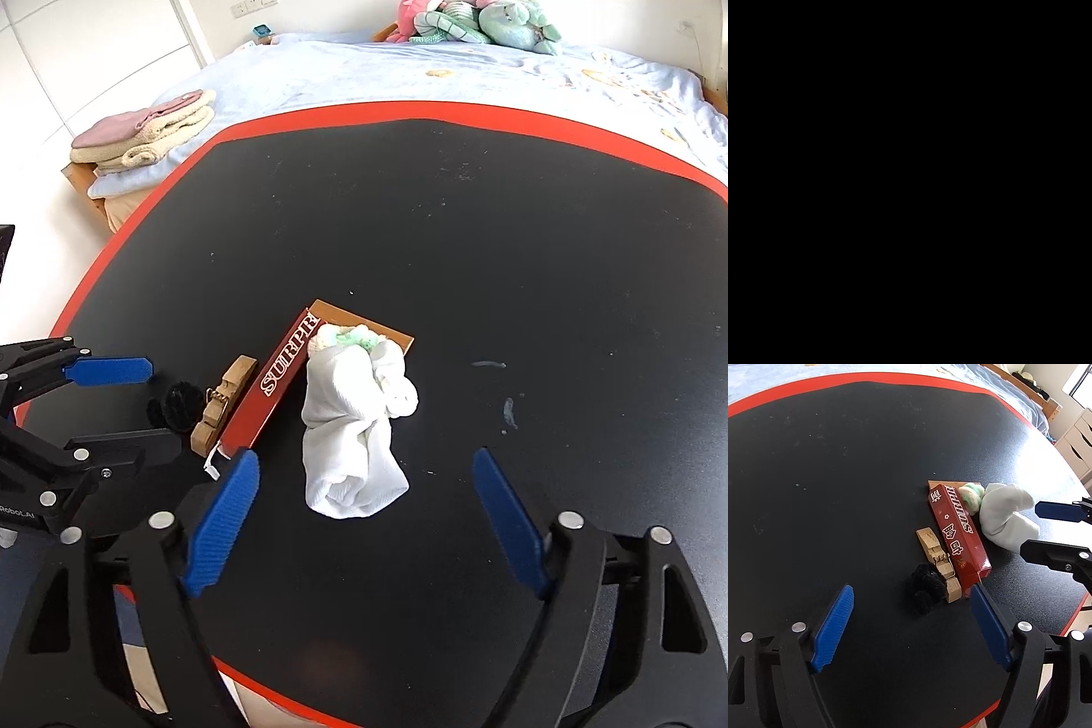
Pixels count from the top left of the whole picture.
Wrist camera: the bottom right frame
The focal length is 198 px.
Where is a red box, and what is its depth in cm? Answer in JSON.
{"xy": [958, 532], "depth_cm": 14.6}
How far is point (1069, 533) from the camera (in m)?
0.215
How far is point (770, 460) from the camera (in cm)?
14.8
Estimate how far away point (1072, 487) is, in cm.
28.7
